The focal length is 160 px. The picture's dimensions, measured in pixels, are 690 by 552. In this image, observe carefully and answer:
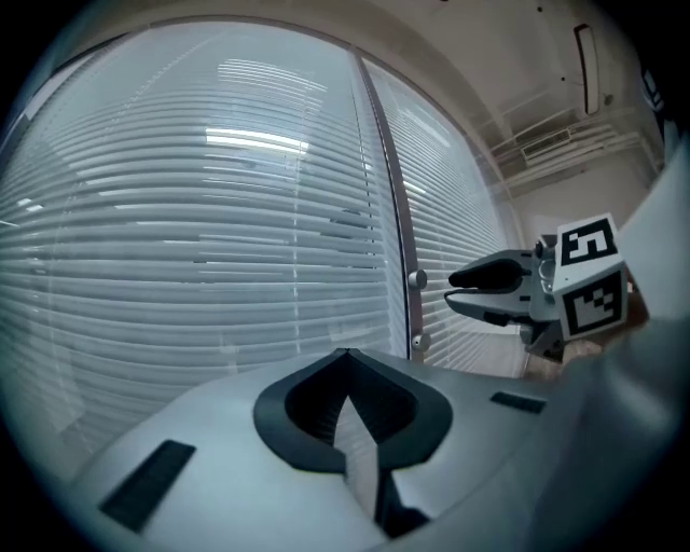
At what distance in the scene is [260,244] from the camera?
0.165m

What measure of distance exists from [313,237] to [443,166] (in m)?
0.496

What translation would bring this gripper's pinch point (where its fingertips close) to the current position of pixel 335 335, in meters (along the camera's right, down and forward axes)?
(-0.020, 0.023, 0.084)

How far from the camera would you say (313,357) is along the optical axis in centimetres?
17.3

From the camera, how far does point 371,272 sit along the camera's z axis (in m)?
0.229

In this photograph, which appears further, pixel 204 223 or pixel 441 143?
pixel 441 143

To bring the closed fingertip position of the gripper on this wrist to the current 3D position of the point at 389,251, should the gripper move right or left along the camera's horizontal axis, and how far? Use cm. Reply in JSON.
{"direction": "right", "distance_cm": 6.1}

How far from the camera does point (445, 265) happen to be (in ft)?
1.068

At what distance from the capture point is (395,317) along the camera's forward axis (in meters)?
0.238

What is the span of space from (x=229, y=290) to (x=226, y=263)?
0.028 metres

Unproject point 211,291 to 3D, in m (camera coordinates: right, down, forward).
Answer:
(-0.135, 0.018, 0.137)

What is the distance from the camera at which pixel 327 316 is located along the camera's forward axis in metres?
0.192

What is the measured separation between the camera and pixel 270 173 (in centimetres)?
17.6

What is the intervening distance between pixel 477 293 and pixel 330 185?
0.764 ft

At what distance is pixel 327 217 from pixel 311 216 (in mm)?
22

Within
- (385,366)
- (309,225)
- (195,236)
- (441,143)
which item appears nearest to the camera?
(385,366)

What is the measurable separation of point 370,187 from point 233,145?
210 mm

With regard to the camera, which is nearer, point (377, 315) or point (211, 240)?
point (211, 240)

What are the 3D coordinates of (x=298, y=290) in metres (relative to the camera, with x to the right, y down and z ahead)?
(-0.054, 0.019, 0.180)

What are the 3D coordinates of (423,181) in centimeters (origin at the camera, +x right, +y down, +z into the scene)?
(17.9, -21.4, 32.6)

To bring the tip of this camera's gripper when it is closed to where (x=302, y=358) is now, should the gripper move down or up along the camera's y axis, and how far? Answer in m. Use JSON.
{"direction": "down", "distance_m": 0.041}

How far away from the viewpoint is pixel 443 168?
0.402 meters

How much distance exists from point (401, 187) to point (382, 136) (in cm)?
13.1

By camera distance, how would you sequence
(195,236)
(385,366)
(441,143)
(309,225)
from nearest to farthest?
(385,366)
(195,236)
(309,225)
(441,143)

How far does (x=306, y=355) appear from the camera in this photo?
173 mm

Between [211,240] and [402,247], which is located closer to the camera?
[211,240]

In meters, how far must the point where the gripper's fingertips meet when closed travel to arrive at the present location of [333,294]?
0.096
